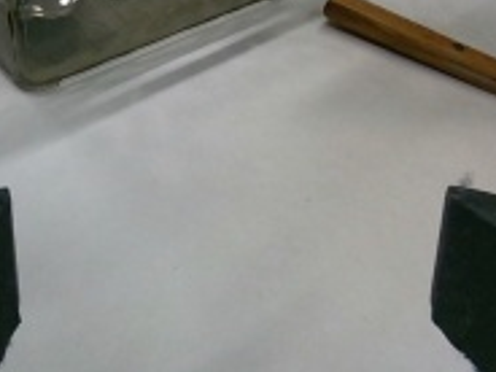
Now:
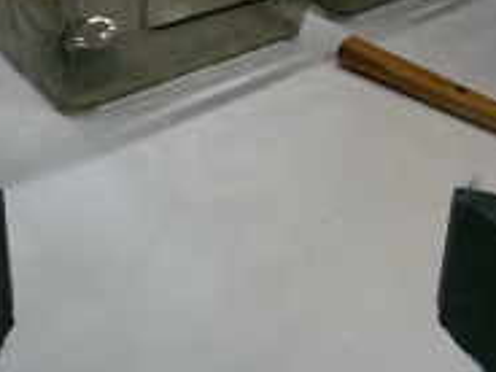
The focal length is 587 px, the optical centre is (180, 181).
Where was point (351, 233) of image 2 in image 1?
[337, 211]
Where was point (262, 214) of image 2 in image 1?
[239, 194]
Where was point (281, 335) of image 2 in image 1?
[257, 330]
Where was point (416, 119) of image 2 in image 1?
[409, 81]
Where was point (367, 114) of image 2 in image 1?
[356, 77]
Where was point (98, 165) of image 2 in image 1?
[60, 147]
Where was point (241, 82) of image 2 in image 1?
[219, 47]
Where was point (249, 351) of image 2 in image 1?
[221, 350]
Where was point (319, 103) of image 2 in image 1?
[304, 67]
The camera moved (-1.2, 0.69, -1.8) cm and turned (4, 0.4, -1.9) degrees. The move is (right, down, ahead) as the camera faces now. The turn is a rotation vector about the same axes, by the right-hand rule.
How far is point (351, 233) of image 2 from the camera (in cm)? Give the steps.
In image 1: (337, 211)
Lens distortion: small
With the camera's turn undone = (337, 211) rotated by (-4, -0.4, 1.9) degrees = (332, 257)
Shift in y = 257 - 233 = 24 px
Pixels from centre = 257 - 181 = 76 px
Depth = (focal length × move down - pixels from centre × move ahead) / shift = (587 × 0.69 - 76 × (-1.8)) / 24 = (405.03 - (-136.8)) / 24 = 541.83 / 24 = 22.6 cm
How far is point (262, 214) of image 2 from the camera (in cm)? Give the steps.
In image 1: (239, 194)
Lens distortion: small
With the camera's turn undone = (239, 194) rotated by (-4, -0.4, 1.9) degrees = (234, 237)
Shift in x = 234 - 262 = -28 px
Pixels from centre = 234 - 180 = 54 px
Depth = (focal length × move right - pixels from centre × move ahead) / shift = (587 × (-1.2) - 54 × (-1.8)) / (-28) = (-704.4 - (-97.2)) / (-28) = -607.2 / (-28) = 21.7 cm
